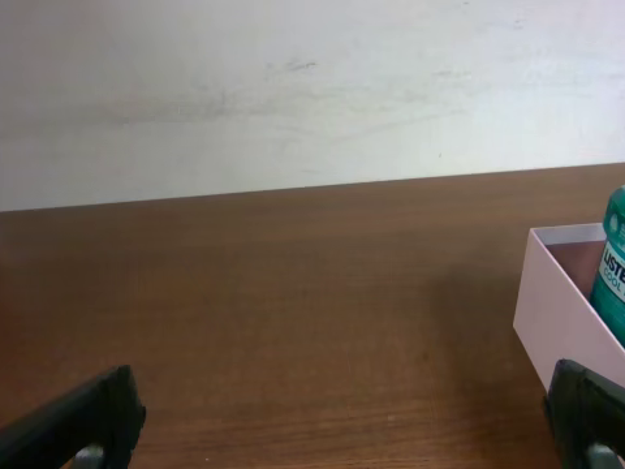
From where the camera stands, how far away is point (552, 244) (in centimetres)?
28.5

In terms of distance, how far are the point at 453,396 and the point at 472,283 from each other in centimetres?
13.6

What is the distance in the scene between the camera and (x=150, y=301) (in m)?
0.430

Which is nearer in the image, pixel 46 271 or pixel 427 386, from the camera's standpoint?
pixel 427 386

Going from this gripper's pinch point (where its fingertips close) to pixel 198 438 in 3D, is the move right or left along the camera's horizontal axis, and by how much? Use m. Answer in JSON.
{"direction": "left", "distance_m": 0.082}

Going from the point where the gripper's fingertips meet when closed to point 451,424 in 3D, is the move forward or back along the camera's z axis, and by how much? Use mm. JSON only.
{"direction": "forward", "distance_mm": 173}

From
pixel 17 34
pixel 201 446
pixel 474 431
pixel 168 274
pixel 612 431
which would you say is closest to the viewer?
pixel 612 431

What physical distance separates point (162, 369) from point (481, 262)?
309 mm

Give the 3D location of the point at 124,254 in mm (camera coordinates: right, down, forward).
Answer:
(-222, 24, 520)

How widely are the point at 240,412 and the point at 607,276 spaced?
0.260 meters

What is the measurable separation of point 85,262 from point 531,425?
488 millimetres

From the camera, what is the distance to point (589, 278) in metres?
0.297

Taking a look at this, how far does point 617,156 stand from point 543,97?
0.513 feet

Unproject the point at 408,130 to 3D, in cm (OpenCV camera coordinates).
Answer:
(13.5, -14.6, 58.6)

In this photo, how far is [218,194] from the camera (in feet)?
2.129

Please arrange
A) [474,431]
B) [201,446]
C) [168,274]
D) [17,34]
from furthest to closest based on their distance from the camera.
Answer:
[17,34], [168,274], [201,446], [474,431]

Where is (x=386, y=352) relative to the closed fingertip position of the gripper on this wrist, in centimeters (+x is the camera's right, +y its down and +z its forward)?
(5.2, 5.9, 23.5)

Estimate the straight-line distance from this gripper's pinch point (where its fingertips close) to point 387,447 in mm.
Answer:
197

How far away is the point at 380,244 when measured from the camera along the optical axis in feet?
1.544

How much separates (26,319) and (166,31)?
36.9cm

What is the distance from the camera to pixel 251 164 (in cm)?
62.6

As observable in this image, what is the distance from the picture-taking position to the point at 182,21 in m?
0.538

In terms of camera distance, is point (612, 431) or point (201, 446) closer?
point (612, 431)

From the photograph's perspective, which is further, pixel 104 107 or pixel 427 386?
pixel 104 107

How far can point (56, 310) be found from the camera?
437 millimetres

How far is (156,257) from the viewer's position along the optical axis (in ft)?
1.665

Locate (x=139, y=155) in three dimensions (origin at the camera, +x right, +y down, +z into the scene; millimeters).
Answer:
(-247, -114, 630)
